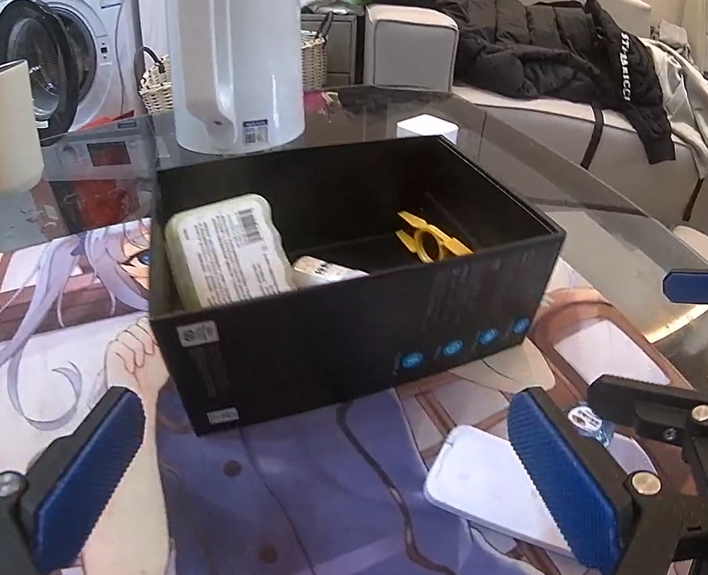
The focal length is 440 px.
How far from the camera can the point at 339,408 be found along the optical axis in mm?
193

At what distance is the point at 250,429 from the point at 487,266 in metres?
0.12

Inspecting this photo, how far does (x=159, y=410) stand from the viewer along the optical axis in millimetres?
183

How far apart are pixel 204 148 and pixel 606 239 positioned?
15.16 inches

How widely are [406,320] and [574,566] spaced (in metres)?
0.13

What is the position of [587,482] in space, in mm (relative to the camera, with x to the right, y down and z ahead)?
(46, 39, 70)

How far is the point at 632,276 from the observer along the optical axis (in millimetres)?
287

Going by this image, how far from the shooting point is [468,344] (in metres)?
0.20

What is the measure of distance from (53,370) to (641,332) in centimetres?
35.2

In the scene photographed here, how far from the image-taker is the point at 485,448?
0.17 m

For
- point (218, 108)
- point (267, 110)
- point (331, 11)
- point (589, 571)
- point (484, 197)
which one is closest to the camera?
point (589, 571)

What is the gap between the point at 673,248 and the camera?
12.86 inches

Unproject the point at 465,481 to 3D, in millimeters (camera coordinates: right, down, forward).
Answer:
(46, 79, 160)

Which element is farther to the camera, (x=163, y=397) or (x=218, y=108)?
(x=218, y=108)

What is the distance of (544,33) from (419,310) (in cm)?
119.4

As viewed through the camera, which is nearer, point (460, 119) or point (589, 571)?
point (589, 571)

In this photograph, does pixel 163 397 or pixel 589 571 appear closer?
pixel 589 571

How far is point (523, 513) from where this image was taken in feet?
0.48

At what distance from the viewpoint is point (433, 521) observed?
15.3cm

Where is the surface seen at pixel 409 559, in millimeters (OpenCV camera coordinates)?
(22, 103, 141)

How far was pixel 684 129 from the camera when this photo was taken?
927 mm

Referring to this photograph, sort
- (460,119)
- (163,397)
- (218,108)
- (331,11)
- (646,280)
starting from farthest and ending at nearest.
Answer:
(331,11), (460,119), (218,108), (646,280), (163,397)

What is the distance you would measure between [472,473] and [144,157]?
0.41 metres
